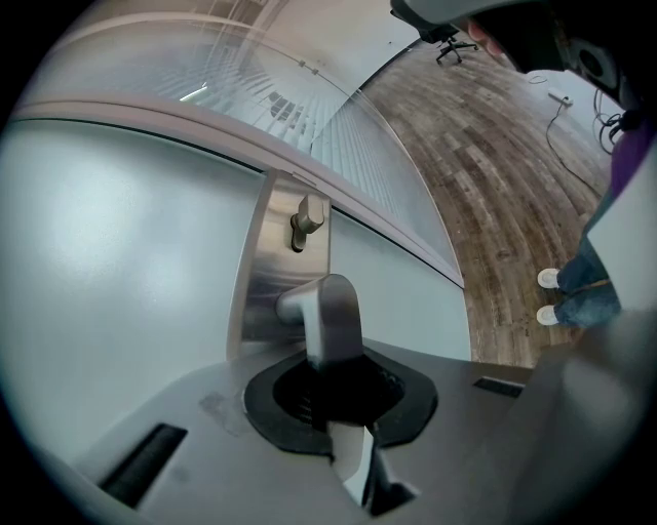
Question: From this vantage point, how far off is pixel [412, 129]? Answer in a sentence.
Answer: The distance between the lens and pixel [412, 129] is 49.0 inches.

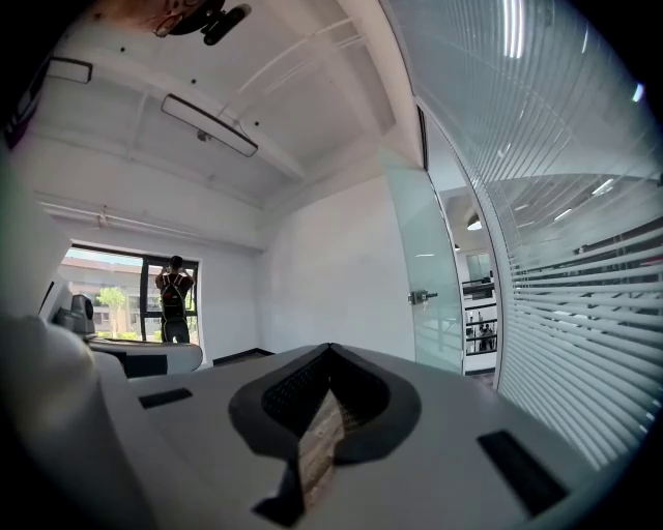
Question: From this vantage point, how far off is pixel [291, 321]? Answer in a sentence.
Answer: The distance between the lens and pixel [291, 321] is 91.9 inches.

